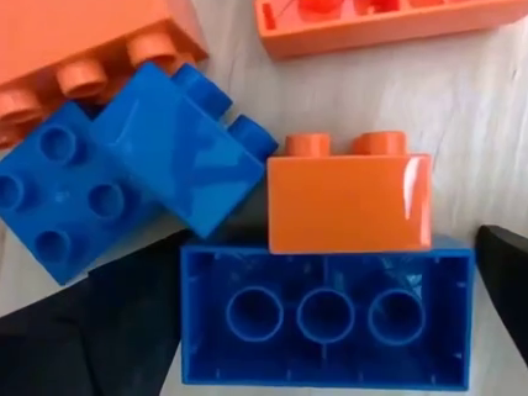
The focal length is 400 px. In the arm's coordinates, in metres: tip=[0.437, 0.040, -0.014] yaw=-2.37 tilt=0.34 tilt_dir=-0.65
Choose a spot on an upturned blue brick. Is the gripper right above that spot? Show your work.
Upturned blue brick: pixel (327, 317)
Spot straight below the gripper: (346, 243)
Gap right in the image ≈ -0.004 m
Gap up in the image ≈ -0.010 m
Image right, in the arm's axes = (cos(yaw), sin(yaw)) = (cos(-2.37), sin(-2.37)) = (-0.717, -0.697)
Image up, in the arm's axes = (-sin(yaw), cos(yaw)) = (0.697, -0.717)
Move = gap right · image right + gap up · image up = -0.004 · (-0.717, -0.697) + (-0.010) · (0.697, -0.717) = (-0.004, 0.010) m
New position = tip + move = (0.437, 0.040) + (-0.004, 0.010) = (0.433, 0.050) m
Distance to move = √((-0.004)² + 0.010²) = 0.011 m
Lined up (within 0.02 m)? 0.011 < 0.02, so yes
